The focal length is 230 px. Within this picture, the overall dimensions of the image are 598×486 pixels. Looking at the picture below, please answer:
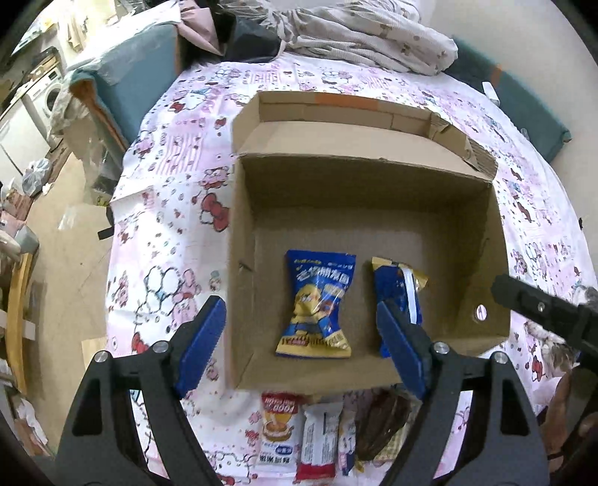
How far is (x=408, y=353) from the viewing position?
74 mm

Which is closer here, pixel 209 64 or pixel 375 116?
pixel 375 116

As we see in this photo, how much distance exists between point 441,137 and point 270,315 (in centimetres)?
35.8

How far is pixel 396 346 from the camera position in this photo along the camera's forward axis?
0.278 ft

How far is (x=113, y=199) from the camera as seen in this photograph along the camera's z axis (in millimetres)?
309

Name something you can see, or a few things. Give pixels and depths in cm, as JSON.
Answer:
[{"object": "cardboard box", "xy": [496, 239], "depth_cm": 19.2}, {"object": "pink cartoon-print sheet", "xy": [168, 209], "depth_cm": 29.7}]

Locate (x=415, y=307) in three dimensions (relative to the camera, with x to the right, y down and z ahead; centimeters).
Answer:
(12.0, 7.1, 21.2)

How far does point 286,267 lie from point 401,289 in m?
0.13

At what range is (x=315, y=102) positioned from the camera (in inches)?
11.79

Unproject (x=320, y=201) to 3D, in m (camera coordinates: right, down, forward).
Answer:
(0.023, -0.044, 0.262)

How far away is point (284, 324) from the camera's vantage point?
0.777ft

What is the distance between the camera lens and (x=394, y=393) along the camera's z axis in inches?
7.90

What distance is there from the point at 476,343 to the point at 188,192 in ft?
1.39

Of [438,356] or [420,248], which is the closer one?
[438,356]

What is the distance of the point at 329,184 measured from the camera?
224mm

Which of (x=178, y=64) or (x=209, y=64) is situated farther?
(x=209, y=64)

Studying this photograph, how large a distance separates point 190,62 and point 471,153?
910 millimetres

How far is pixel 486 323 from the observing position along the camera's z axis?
19.6 centimetres
